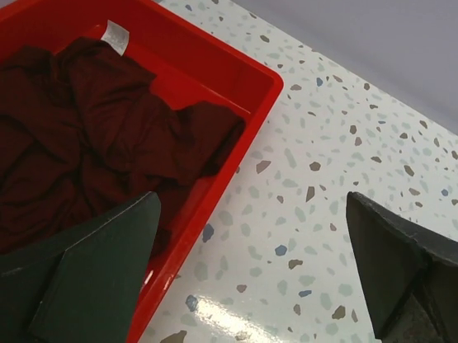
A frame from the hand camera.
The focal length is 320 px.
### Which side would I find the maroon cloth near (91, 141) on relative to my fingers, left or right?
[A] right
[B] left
B

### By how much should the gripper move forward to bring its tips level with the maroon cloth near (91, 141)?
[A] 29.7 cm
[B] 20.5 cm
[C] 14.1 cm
C

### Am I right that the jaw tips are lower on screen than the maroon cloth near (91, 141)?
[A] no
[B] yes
B

